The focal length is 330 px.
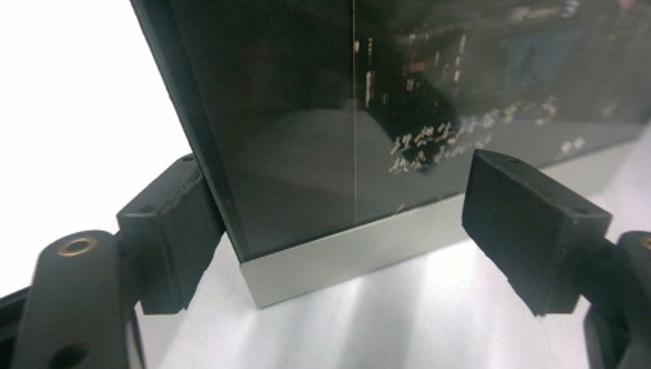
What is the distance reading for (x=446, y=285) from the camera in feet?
0.42

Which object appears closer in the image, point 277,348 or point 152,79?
point 277,348

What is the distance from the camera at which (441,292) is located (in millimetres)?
125

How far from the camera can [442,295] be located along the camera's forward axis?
12.5cm

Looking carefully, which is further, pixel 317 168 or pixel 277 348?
pixel 277 348

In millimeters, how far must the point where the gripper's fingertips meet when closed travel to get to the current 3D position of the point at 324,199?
19

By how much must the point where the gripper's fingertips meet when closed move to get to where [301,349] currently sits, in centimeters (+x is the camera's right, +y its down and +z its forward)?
(-1.3, 6.1, 0.6)

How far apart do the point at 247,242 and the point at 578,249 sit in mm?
76

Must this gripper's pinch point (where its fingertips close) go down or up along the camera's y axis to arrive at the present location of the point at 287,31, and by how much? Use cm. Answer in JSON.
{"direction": "up", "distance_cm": 2.5}

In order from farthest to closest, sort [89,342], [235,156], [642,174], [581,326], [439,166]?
[642,174]
[581,326]
[439,166]
[235,156]
[89,342]

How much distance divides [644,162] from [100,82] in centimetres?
28.1

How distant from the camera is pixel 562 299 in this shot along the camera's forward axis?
71 mm

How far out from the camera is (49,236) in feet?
0.43

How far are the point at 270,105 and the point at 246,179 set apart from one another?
19mm

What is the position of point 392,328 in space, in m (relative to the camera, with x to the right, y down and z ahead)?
(0.024, 0.051, 0.118)

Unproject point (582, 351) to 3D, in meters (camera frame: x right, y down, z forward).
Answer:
(0.090, 0.058, 0.115)

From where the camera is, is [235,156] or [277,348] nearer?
[235,156]

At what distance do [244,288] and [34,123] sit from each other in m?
0.14

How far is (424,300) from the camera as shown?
0.12 meters

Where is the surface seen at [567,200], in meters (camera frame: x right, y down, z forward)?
(0.052, 0.003, 0.072)

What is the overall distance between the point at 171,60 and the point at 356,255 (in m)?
0.08

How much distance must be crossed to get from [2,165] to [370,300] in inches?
6.79

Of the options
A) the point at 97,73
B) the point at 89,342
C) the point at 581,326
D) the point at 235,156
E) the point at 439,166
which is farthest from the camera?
the point at 97,73

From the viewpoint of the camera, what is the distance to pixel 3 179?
0.478 ft

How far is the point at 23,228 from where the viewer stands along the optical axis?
0.439 ft

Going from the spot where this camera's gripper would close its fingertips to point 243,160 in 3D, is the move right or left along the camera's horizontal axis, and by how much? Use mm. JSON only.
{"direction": "left", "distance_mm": 24}

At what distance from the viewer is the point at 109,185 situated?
146 millimetres
